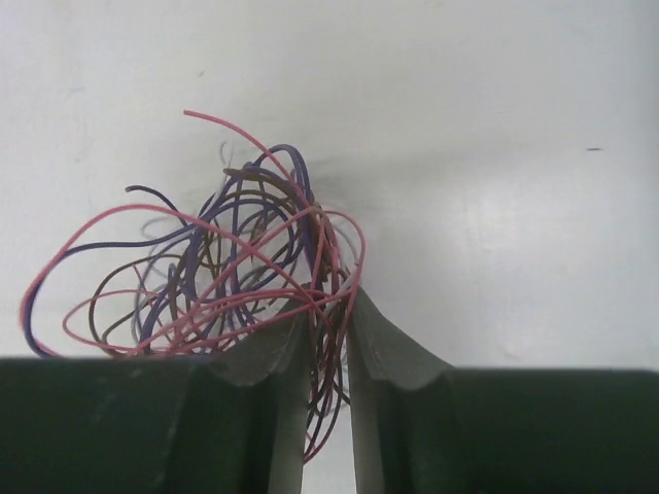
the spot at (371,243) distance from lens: 22.3 centimeters
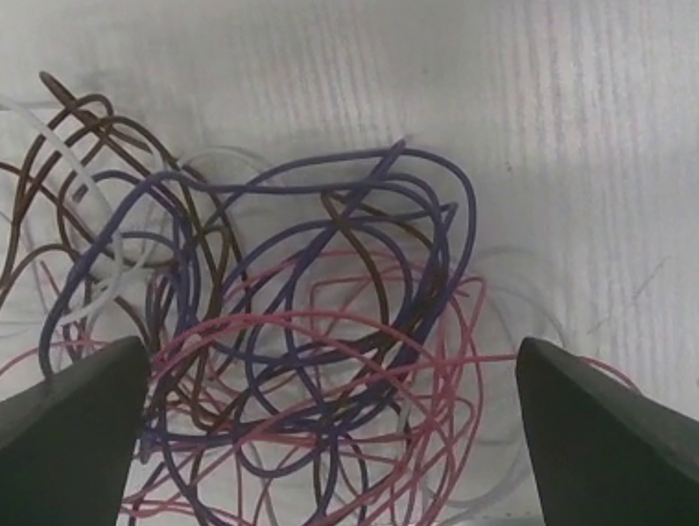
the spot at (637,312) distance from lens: 20.5 centimeters
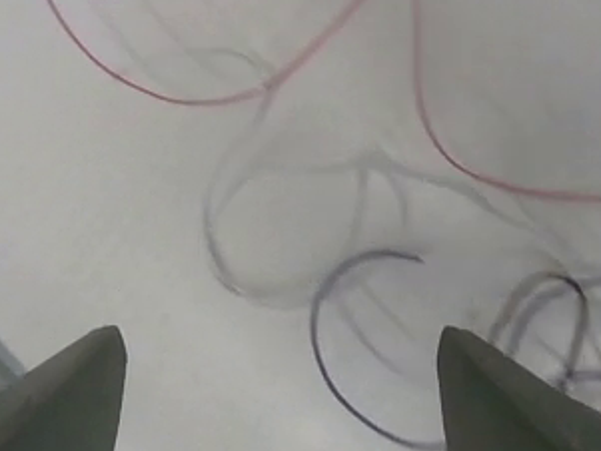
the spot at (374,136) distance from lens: 29.3 centimeters
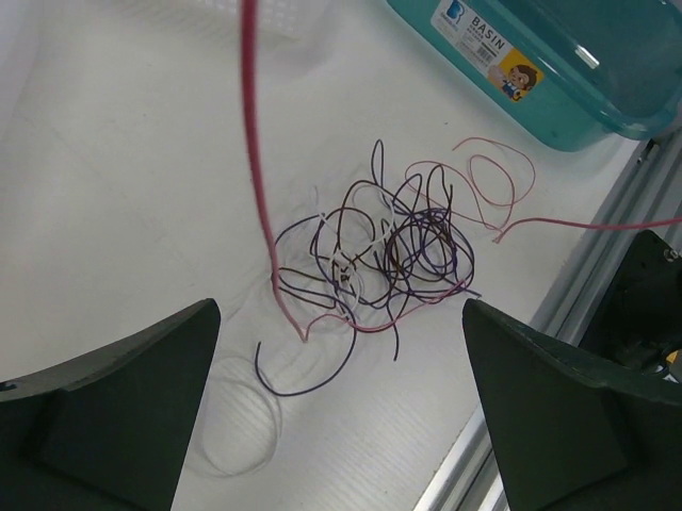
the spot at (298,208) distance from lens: 34.8 centimeters
